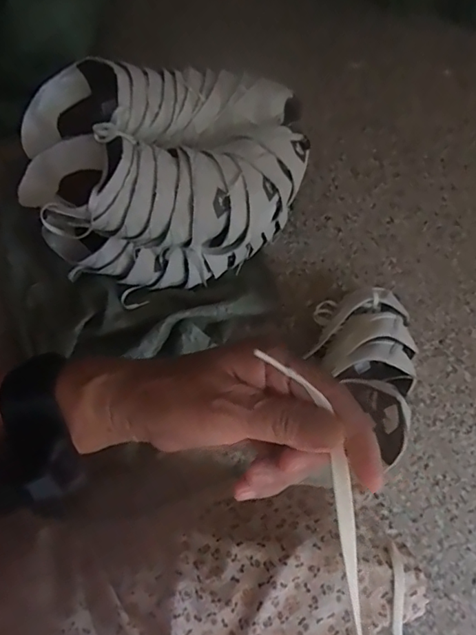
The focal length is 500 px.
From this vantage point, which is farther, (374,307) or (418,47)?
(418,47)

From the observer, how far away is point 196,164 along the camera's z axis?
785 mm

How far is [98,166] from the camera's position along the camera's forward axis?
0.834 metres

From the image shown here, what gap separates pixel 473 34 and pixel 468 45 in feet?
0.198

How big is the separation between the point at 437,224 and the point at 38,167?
0.799 meters

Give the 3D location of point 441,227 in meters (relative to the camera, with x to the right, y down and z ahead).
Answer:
(0.436, -0.192, 1.072)

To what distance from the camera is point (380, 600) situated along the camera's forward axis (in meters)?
0.380

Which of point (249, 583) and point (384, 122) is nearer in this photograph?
point (249, 583)

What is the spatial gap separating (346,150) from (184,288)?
0.532 m

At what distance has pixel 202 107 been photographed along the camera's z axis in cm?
85.9

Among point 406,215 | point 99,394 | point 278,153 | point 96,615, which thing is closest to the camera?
point 99,394

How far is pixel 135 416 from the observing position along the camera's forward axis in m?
0.268

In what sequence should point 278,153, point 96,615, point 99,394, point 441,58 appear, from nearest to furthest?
point 99,394
point 96,615
point 278,153
point 441,58

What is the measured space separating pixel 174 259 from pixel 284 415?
0.675 metres

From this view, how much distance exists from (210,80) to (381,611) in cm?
80.9

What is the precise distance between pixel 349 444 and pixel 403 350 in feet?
2.127

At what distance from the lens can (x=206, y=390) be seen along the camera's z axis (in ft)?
0.805

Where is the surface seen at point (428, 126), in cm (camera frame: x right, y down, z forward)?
(46.6, -46.8, 122.6)

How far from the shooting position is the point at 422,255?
1036 millimetres

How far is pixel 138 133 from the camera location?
0.833 m

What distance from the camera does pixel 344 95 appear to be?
50.00 inches

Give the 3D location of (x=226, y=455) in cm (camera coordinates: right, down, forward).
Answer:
(-1.9, 23.2, 84.1)

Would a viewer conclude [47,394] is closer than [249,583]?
Yes
